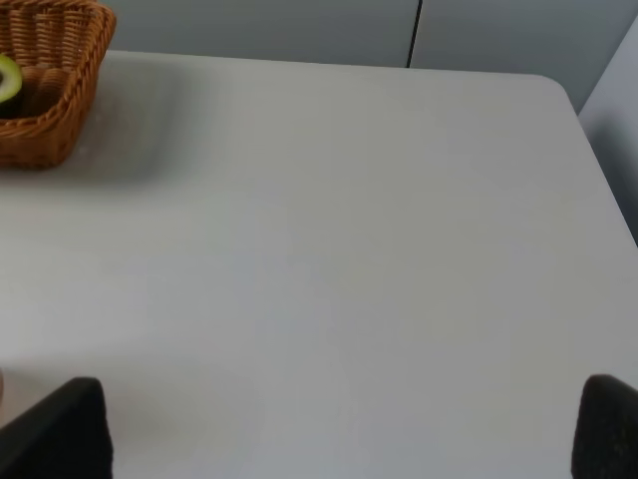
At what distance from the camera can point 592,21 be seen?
2.298 feet

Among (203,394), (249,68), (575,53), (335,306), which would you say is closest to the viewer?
(203,394)

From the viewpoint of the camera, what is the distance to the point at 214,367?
412 mm

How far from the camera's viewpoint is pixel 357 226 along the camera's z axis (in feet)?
1.663

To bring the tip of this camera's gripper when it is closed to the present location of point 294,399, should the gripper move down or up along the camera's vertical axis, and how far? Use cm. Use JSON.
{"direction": "down", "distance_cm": 7.5}

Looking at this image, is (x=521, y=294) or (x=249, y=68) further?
(x=249, y=68)

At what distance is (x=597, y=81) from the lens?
2.479 ft

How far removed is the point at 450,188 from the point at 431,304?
132mm

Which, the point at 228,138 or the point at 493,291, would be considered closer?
the point at 493,291

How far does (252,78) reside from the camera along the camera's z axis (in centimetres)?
62.9

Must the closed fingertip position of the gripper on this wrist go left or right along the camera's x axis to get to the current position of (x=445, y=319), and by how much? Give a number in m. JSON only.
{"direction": "right", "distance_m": 0.090}

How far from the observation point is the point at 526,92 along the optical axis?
65.2 cm

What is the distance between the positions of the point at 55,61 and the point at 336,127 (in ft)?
0.927

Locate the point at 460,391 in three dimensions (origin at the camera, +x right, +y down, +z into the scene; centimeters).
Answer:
(9.5, 10.3, 41.7)

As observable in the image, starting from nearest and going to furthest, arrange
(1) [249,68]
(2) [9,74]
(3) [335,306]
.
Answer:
(3) [335,306] < (2) [9,74] < (1) [249,68]

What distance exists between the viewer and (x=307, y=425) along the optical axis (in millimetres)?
392

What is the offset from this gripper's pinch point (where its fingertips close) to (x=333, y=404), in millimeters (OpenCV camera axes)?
(6, 78, 282)

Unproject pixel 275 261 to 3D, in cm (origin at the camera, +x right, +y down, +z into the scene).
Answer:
(-3.6, 1.7, 47.5)

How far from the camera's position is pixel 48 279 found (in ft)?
1.464

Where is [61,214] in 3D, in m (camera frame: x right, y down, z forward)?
(-0.207, -0.021, 0.488)

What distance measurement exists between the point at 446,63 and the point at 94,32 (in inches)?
15.88

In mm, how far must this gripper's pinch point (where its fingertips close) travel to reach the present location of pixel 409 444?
293

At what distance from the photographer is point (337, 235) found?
19.62 inches

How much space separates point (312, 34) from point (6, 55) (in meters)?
0.328

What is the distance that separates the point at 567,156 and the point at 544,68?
20.5 cm

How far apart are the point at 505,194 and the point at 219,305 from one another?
0.275 metres

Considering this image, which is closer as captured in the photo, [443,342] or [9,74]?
[443,342]
